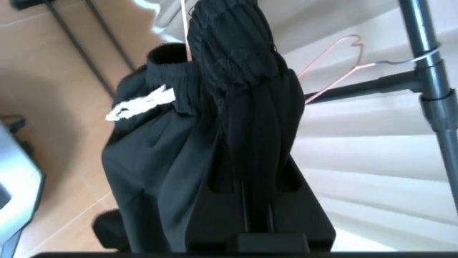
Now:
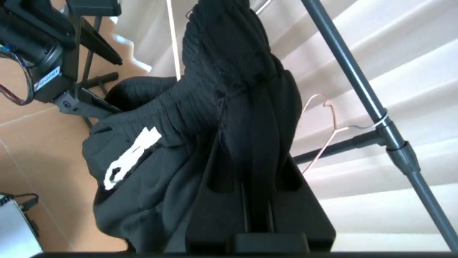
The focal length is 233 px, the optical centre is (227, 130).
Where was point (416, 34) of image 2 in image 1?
out of view
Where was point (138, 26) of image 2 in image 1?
out of view
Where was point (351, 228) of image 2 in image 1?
[347, 167]
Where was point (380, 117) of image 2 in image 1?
[425, 50]
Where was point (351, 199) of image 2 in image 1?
[353, 140]
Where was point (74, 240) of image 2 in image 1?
[73, 160]
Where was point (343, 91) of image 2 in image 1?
[374, 14]
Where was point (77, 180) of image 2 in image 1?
[68, 103]
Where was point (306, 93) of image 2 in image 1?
[326, 14]
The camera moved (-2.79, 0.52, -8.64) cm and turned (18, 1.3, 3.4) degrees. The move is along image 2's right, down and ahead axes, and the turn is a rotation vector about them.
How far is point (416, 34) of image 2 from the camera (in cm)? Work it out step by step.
Same point in image 1: out of view, so can't triangulate
Depth by eye ≈ 54.5 cm
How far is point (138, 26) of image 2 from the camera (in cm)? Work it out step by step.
Same point in image 1: out of view, so can't triangulate
Depth by eye ≈ 123.9 cm
